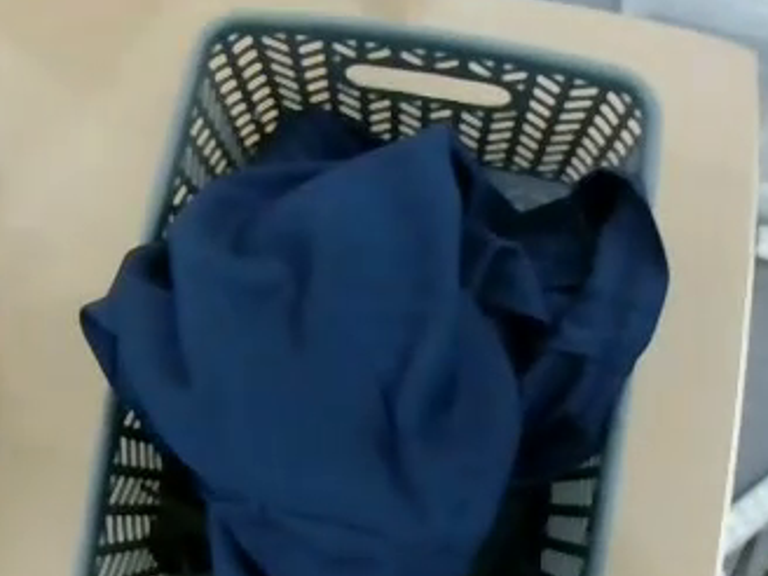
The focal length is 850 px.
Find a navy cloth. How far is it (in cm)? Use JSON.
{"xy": [366, 345], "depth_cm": 30.1}
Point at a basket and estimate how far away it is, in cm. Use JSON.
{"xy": [549, 120], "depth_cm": 41.9}
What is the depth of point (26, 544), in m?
0.465
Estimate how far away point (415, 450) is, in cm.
27.7
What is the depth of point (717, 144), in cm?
49.8
